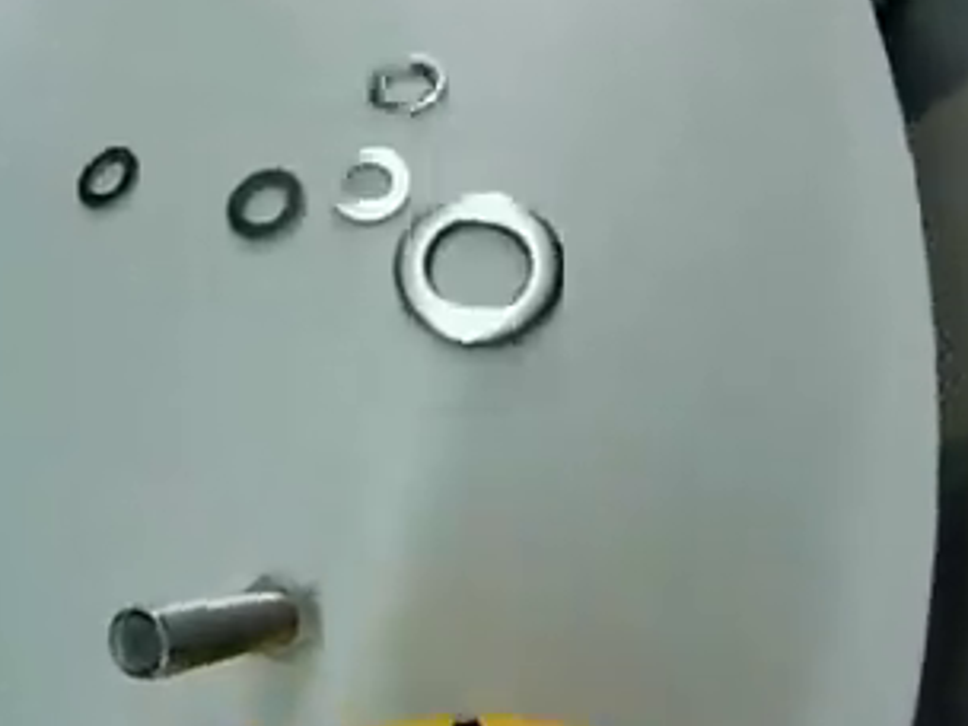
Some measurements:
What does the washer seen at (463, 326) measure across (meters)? 0.037m
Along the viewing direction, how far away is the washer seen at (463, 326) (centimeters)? 14.2cm
